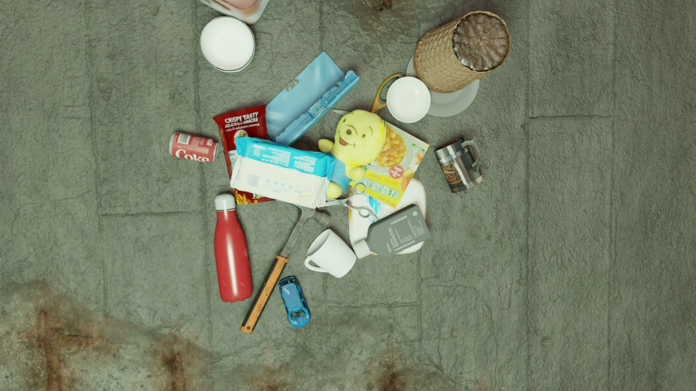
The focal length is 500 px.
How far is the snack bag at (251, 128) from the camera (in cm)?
109.2
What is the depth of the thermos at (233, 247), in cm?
111.2
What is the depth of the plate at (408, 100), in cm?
114.3
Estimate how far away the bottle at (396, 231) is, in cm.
115.0
